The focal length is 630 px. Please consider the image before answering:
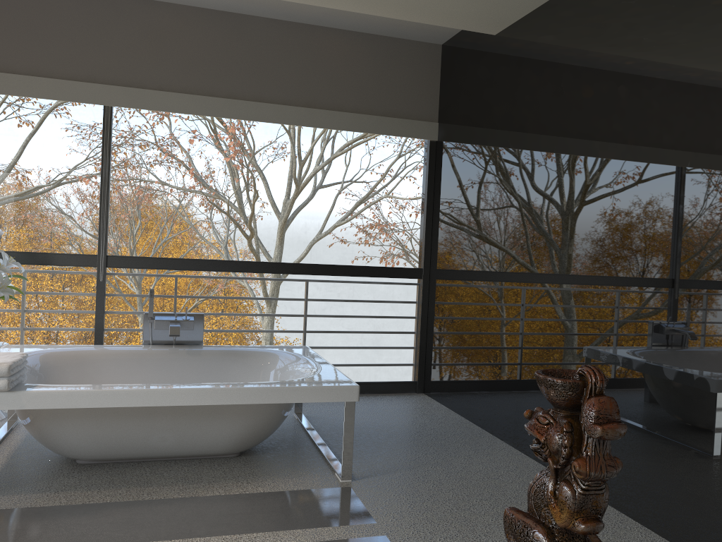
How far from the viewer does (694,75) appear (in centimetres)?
270

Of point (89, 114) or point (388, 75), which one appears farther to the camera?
point (89, 114)

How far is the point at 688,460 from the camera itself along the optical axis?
265 cm

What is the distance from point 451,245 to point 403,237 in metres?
2.46

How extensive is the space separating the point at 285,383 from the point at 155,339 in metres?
1.46

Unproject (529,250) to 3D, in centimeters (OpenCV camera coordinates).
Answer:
(105, -9, 390)

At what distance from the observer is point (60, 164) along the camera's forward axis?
20.7 feet

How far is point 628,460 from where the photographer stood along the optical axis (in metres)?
3.00

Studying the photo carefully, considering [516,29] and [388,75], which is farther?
[388,75]

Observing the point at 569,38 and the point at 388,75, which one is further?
the point at 388,75

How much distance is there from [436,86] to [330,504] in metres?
3.65

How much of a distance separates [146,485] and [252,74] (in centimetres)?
316

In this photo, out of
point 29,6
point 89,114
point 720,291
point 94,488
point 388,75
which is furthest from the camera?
point 89,114

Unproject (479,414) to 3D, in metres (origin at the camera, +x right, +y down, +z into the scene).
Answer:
(0.84, 1.06, 4.43)

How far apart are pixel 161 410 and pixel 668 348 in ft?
8.04

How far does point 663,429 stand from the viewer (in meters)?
2.80

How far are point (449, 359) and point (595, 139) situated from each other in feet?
7.29

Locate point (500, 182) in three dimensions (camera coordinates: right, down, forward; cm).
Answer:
(96, -56, 428)

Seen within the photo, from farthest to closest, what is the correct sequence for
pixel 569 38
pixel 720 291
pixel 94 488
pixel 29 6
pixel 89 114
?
pixel 89 114 > pixel 29 6 > pixel 569 38 > pixel 94 488 > pixel 720 291

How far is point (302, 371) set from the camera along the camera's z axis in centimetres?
381

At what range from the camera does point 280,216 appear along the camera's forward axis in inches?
710

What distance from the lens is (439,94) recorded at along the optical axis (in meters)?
5.35

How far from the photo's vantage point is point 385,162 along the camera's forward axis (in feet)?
24.9
